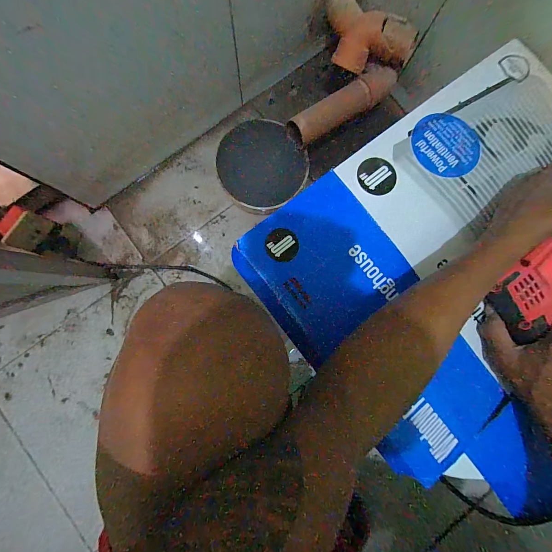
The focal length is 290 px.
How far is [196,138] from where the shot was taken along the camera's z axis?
0.619 meters

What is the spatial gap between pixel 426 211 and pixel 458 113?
0.145m

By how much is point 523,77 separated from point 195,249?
595 mm

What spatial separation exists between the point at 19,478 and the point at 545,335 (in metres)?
0.865

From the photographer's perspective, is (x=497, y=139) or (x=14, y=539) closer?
(x=497, y=139)

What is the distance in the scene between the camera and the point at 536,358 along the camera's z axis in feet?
1.019

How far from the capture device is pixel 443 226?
0.348 meters

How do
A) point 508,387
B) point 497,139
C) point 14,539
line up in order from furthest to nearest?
1. point 14,539
2. point 497,139
3. point 508,387

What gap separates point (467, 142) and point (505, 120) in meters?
0.068

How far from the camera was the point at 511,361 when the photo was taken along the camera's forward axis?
326 mm

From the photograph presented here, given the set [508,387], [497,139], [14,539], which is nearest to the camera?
[508,387]

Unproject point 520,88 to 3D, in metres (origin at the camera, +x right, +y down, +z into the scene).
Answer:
(0.326, -0.252, 0.380)

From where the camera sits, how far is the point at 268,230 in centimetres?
32.7

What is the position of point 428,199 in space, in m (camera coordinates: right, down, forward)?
(0.185, -0.094, 0.350)

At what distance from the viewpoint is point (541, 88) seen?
0.383 metres

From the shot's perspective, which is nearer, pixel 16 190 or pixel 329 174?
pixel 329 174

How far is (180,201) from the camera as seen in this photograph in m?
0.620

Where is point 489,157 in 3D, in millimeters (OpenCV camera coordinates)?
(268, -150, 361)

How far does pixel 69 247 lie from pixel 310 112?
0.532m

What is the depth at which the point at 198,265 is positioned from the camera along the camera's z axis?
2.016ft

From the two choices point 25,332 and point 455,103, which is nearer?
point 455,103

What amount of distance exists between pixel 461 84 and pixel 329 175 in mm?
231

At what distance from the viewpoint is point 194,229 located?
2.023 feet
